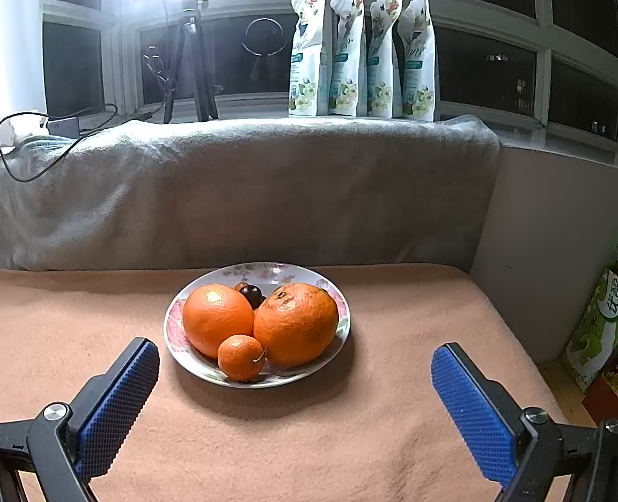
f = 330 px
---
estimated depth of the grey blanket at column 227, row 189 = 35 centimeters
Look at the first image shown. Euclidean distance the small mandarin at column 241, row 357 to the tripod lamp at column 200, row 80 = 37 centimeters
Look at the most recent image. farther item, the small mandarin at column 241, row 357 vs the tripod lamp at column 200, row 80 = The tripod lamp
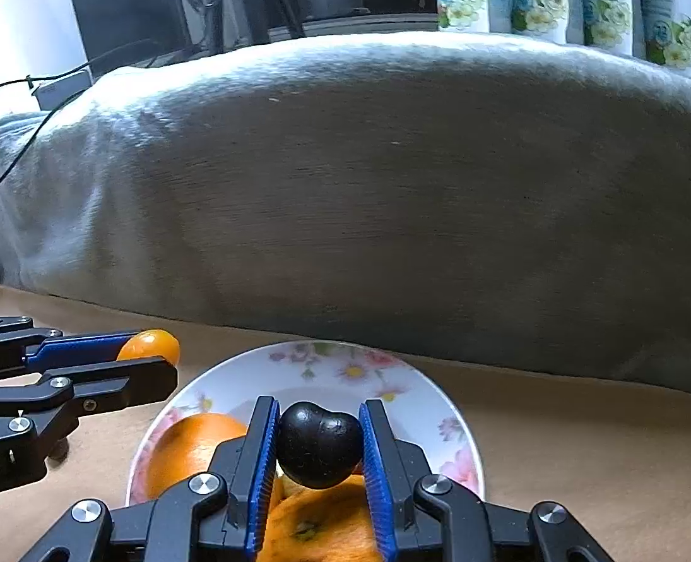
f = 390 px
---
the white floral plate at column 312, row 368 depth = 22 centimeters
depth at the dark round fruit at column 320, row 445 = 10 centimeters
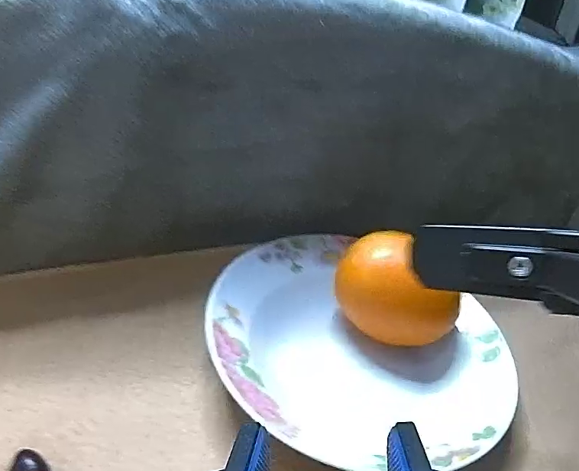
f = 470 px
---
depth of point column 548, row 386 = 27 centimeters
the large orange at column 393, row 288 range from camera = 24 centimeters
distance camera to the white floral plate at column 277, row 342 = 26 centimeters
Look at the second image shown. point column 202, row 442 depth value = 15 centimeters
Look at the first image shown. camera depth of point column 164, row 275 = 39 centimeters
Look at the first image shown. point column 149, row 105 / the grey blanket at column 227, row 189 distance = 93 centimeters
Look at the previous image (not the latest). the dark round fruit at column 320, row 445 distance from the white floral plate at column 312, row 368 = 12 centimeters
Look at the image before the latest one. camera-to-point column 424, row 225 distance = 18 centimeters
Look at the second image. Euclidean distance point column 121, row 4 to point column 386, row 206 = 87 centimeters
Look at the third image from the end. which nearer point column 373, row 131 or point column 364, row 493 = Point column 364, row 493
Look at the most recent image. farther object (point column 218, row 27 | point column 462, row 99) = Point column 462, row 99
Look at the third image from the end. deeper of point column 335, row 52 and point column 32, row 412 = Point column 335, row 52
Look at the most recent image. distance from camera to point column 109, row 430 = 21 centimeters
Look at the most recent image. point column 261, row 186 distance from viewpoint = 29 centimeters
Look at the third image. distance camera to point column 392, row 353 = 27 centimeters
